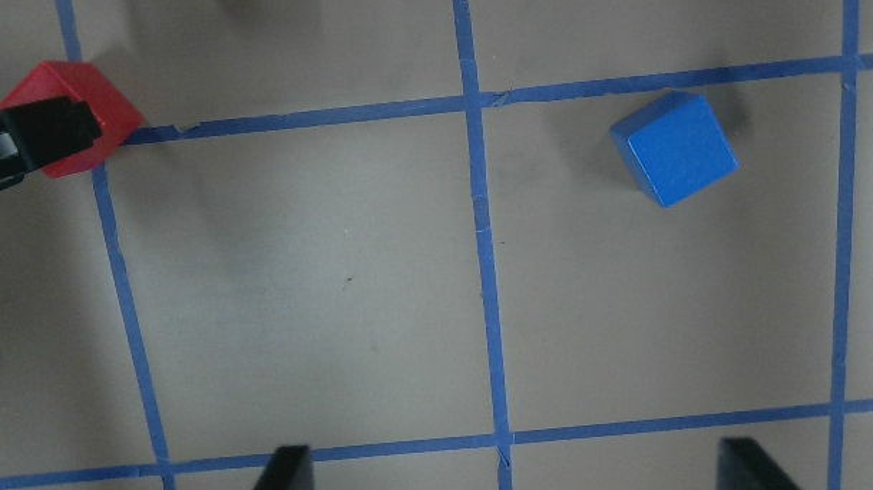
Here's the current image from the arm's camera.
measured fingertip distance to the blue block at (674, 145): 26 centimetres
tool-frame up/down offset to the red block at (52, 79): 11 centimetres up
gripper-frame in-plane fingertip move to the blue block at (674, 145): 11 centimetres right, 7 centimetres up
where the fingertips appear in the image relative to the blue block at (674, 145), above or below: below
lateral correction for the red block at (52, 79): left
